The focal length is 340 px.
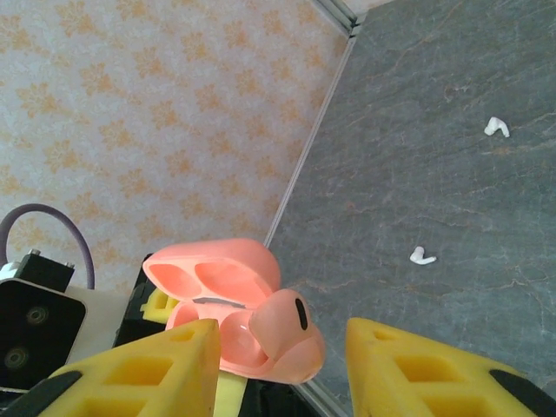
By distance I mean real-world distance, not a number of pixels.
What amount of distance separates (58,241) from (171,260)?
59.3 cm

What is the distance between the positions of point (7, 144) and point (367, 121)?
599mm

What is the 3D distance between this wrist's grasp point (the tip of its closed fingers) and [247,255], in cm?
2.8

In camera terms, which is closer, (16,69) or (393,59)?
(16,69)

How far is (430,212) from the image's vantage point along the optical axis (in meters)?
0.467

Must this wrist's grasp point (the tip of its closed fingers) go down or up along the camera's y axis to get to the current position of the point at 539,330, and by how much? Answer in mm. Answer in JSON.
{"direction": "down", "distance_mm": 89}

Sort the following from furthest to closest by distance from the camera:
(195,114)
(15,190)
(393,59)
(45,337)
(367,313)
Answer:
(195,114) → (393,59) → (15,190) → (367,313) → (45,337)

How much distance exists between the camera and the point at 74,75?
0.555 metres

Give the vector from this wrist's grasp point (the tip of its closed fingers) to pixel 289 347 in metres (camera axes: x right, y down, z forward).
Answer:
(0.002, 0.010, 0.015)

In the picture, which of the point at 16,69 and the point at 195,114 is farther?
the point at 195,114

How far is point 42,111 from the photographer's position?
1.778ft

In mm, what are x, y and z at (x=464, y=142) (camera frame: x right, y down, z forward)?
(251, -86, 464)

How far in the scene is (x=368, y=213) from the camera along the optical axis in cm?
54.9

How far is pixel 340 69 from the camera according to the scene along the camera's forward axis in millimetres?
760

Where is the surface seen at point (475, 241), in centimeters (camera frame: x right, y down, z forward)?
(23.6, 4.3, 41.0)

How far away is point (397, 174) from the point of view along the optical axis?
533 mm

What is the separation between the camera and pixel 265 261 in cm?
11.3

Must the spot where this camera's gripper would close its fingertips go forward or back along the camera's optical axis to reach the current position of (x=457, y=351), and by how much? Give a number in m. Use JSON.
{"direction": "back", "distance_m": 0.023}

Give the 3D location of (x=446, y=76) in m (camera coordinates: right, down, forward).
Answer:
(0.257, -0.201, 0.523)

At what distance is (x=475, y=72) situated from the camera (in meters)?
0.487

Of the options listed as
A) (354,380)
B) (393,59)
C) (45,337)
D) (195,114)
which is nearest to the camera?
(354,380)

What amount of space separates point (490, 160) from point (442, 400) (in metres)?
0.451

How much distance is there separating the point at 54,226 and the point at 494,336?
0.670m

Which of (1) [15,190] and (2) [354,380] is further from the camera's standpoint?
(1) [15,190]

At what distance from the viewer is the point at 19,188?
54.6 cm

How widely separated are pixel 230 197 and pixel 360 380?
27.28 inches

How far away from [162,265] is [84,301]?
0.220 feet
